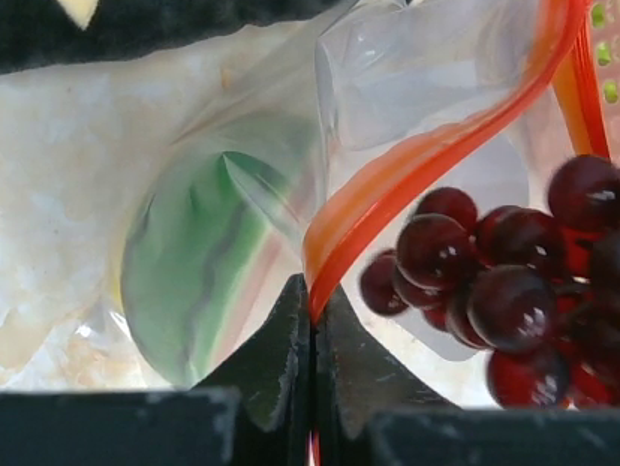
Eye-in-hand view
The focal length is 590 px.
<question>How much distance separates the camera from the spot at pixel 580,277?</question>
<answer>approximately 131mm</answer>
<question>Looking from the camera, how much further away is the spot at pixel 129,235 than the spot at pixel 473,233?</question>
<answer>approximately 194mm</answer>
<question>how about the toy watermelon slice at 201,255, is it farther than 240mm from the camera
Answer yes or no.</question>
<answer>yes</answer>
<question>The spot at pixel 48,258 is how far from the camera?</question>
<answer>approximately 332mm</answer>
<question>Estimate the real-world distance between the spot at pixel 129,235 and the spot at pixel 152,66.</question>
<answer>approximately 102mm</answer>
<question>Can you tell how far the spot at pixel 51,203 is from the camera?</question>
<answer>approximately 331mm</answer>
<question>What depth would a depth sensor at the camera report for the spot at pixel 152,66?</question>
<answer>approximately 346mm</answer>
